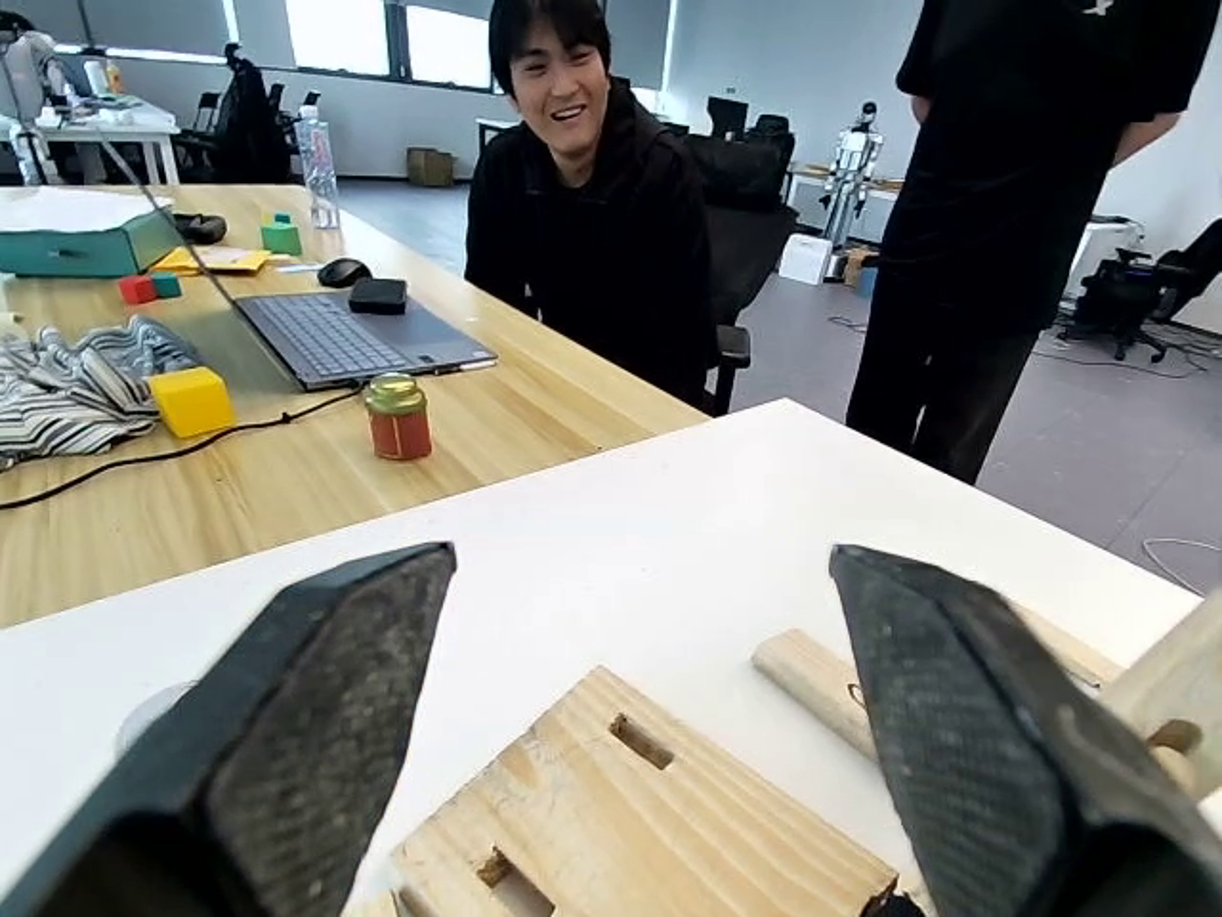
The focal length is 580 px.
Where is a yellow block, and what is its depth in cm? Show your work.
Pixel: (193, 400)
Opposite edges: (184, 370), (200, 435)
Size in the image = sqrt((200 - 184)**2 + (435 - 370)**2) = 67 px
Actual size ~ 6.2 cm
Distance from the camera = focal length * actual size / size in the image = 580 * 6.2 / 67 = 53.7 cm
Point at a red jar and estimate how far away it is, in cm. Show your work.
Pixel: (396, 405)
Opposite edges: (392, 375), (404, 459)
Size in the image = sqrt((404 - 392)**2 + (459 - 375)**2) = 85 px
Actual size ~ 7.8 cm
Distance from the camera = focal length * actual size / size in the image = 580 * 7.8 / 85 = 53.2 cm
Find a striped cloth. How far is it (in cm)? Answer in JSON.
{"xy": [79, 400], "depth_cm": 52.8}
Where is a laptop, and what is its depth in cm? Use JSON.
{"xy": [329, 344], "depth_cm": 72.8}
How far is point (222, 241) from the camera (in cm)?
108.5
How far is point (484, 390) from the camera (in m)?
0.696
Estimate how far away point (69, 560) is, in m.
0.410
